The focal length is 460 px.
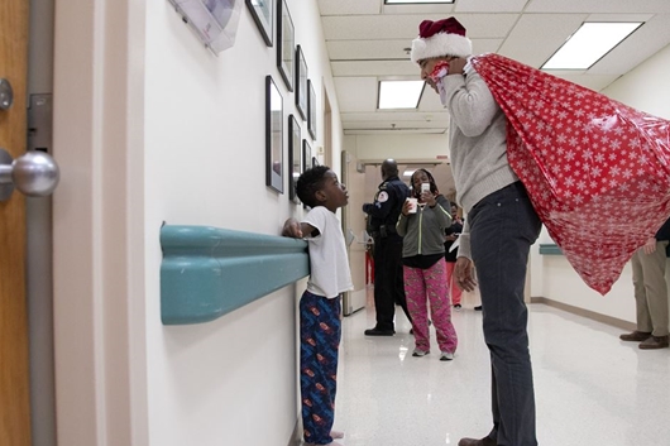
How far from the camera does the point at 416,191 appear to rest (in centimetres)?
360

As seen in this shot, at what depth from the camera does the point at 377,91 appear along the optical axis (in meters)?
5.55

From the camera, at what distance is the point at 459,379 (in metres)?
2.66

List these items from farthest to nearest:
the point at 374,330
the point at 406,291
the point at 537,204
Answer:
the point at 374,330 → the point at 406,291 → the point at 537,204

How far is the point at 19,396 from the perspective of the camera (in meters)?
0.55

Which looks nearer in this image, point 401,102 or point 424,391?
point 424,391

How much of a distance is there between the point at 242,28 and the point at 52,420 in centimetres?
95

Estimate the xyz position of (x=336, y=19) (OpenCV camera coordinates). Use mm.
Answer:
(21, -1663, 3831)

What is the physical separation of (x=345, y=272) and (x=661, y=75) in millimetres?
4037

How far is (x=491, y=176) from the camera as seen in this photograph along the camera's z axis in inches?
58.6

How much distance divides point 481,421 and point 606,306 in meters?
3.48

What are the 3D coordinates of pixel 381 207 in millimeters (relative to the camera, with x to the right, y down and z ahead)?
(399, -126, 3904)

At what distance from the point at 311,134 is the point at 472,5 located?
1.87 meters

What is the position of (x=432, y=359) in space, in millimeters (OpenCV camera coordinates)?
(702, 978, 3187)

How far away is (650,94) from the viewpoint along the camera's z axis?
14.0ft

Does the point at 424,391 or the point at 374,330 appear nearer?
the point at 424,391

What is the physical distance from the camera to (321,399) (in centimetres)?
166

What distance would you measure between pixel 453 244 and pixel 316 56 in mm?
3182

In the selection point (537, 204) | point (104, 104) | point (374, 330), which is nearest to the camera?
point (104, 104)

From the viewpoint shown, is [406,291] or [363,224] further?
[363,224]

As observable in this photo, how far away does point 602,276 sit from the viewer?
1.51 m

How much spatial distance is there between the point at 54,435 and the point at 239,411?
50cm

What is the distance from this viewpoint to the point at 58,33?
58cm
